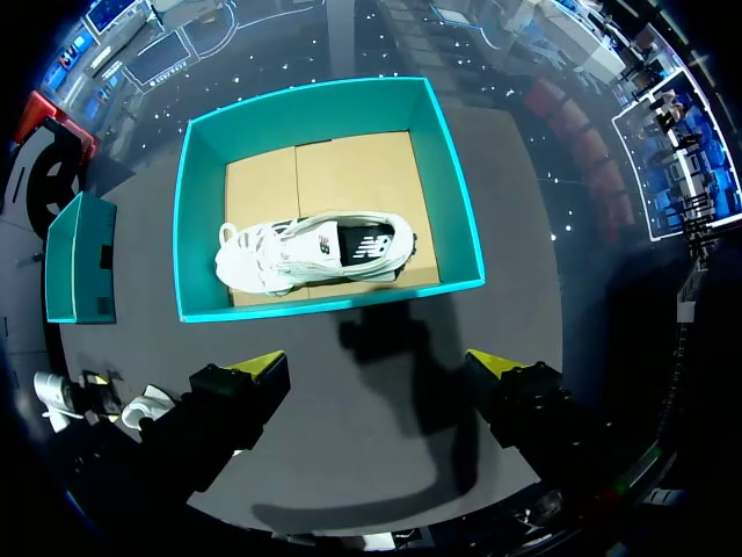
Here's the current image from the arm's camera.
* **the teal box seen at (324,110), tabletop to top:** 13.6cm
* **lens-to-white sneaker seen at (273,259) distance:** 28.3cm
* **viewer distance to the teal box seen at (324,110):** 31.9cm
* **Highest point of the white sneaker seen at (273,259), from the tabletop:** 12.4cm
